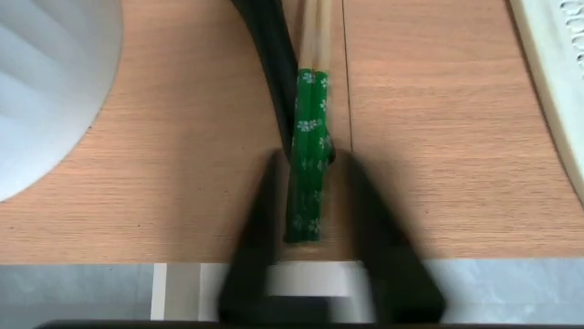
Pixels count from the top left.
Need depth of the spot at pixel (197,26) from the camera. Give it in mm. 170 mm
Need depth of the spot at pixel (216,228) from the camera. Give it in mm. 145 mm
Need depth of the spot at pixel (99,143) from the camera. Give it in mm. 154 mm
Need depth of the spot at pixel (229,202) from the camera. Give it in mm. 147 mm
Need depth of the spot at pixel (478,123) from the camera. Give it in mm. 157 mm
